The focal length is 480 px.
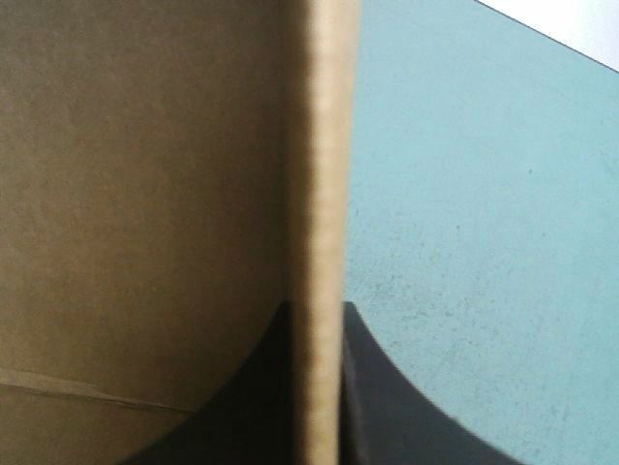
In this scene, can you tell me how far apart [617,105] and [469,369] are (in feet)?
0.93

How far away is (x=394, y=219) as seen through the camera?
0.38 m

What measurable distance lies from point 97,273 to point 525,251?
342mm

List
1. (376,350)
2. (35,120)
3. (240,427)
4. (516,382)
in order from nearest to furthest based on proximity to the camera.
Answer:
(240,427)
(376,350)
(35,120)
(516,382)

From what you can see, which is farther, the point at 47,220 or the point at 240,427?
the point at 47,220

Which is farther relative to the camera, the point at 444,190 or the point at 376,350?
the point at 444,190

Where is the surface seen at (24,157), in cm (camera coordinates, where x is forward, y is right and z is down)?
(14.6, -8.6, -1.6)

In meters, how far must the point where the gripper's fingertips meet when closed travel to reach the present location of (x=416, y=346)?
0.26

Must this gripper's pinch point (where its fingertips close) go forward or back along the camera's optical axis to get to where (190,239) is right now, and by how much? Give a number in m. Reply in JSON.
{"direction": "forward", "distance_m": 0.027}

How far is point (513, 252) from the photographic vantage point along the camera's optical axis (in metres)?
0.39

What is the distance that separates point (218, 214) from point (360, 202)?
23.7 cm

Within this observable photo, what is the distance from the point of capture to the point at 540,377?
0.37m

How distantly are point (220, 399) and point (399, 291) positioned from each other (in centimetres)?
30.1

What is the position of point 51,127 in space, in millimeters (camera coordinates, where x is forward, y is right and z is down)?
(144, -76, -25)

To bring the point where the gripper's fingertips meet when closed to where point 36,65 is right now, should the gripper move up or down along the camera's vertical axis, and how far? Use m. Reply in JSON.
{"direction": "up", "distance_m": 0.074}

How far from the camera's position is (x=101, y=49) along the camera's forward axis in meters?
0.14

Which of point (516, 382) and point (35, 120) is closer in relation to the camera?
point (35, 120)

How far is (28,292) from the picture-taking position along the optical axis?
0.507 feet

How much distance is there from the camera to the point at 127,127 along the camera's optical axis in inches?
5.64

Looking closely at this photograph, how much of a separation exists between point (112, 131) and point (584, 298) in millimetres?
387

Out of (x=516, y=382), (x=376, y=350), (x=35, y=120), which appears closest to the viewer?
(x=376, y=350)

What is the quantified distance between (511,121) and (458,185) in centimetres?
8.1

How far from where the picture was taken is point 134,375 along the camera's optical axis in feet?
0.52

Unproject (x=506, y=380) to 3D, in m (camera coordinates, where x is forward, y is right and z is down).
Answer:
(0.363, 0.149, 0.128)

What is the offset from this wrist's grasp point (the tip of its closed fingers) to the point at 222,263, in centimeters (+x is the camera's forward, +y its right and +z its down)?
(2.9, -2.8, -1.5)

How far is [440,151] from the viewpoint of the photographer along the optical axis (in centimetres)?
40.0

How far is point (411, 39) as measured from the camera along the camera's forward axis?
16.55 inches
